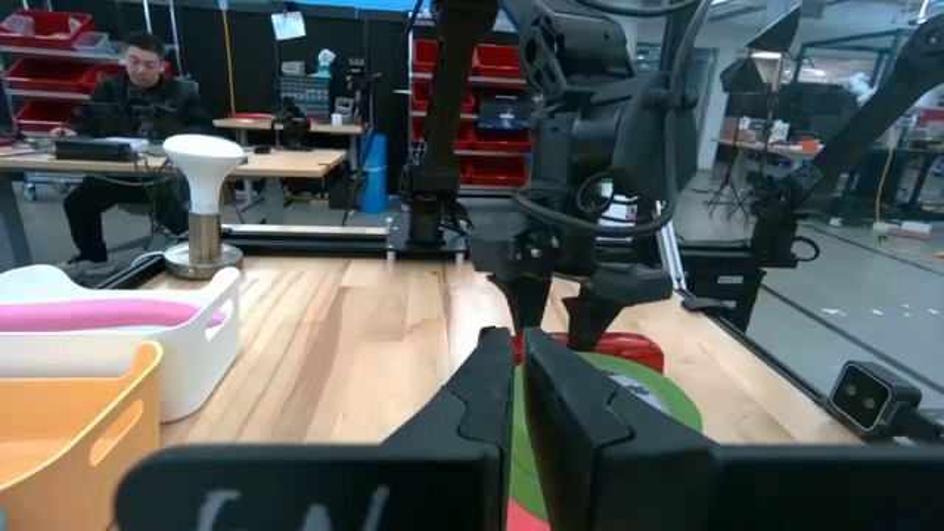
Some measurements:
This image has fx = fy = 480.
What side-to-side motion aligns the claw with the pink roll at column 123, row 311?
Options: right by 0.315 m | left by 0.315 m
left by 0.315 m
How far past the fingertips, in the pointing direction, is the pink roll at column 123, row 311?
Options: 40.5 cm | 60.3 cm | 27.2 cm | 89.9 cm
27.2 cm
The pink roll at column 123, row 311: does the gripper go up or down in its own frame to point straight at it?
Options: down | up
down
